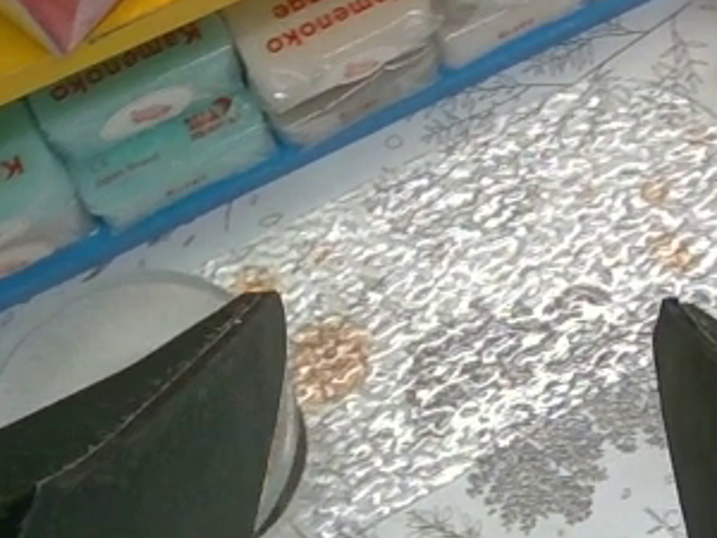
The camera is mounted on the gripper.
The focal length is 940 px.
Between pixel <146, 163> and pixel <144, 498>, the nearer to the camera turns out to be pixel <144, 498>.
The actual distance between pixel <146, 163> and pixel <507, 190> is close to 13.9 centimetres.
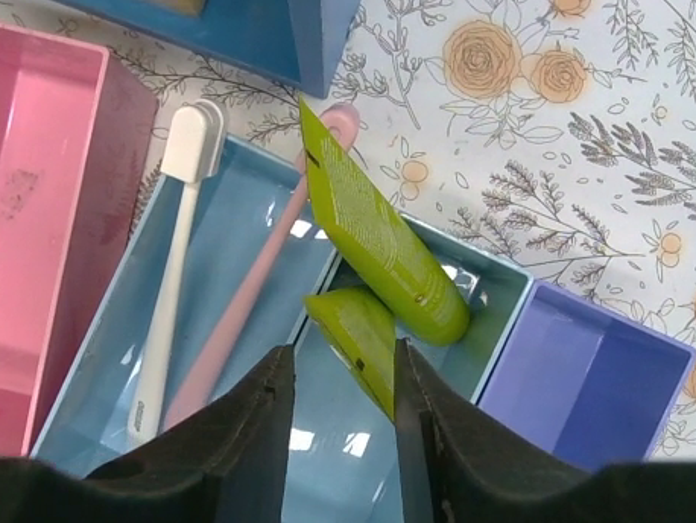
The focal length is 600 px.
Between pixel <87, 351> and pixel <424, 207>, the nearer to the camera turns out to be pixel <87, 351>.
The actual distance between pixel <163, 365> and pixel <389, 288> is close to 11.3 centimetres.
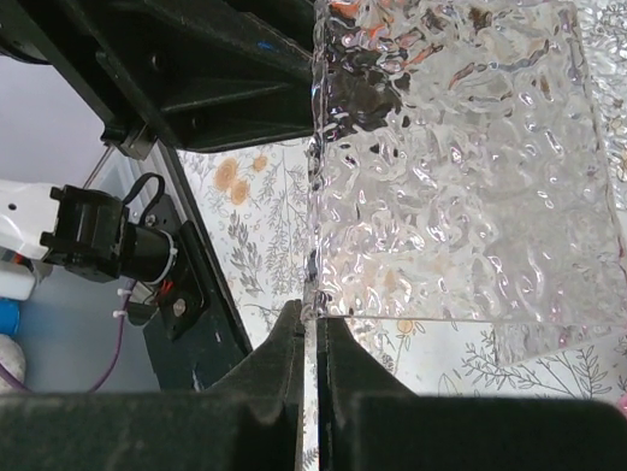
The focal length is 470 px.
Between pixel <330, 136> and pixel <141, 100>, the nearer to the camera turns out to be pixel <330, 136>.
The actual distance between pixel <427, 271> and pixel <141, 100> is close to 11.2 centimetres.
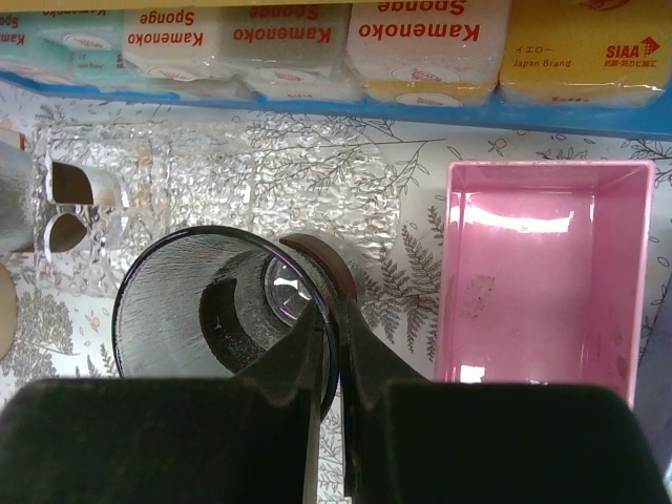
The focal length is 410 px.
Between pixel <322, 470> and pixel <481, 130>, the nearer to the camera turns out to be pixel <481, 130>.
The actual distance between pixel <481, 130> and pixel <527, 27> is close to 5.8 centimetres.
